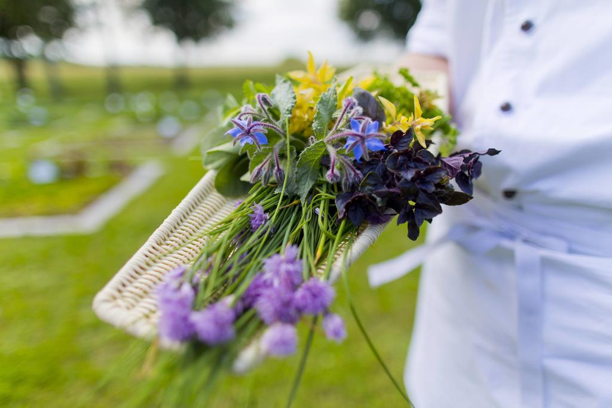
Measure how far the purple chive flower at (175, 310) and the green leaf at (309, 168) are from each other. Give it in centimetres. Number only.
20.2

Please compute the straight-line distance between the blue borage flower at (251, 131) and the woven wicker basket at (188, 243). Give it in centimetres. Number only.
12.1

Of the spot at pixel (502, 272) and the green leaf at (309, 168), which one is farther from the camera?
spot at pixel (502, 272)

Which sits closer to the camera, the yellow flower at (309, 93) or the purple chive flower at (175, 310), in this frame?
purple chive flower

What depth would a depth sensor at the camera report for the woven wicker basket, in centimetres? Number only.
54.7

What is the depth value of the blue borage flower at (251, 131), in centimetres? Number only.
54.9

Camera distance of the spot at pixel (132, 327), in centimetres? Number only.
47.5

